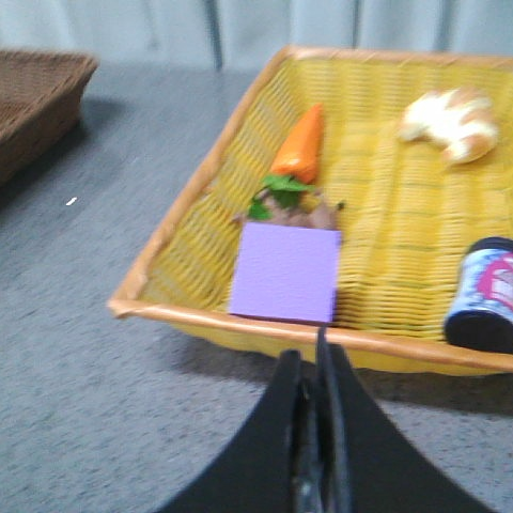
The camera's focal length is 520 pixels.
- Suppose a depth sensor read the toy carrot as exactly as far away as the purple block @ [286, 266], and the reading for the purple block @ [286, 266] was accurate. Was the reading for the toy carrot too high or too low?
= too low
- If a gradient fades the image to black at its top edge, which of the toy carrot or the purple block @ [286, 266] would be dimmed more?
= the toy carrot
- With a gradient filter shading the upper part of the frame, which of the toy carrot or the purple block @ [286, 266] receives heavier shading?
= the toy carrot
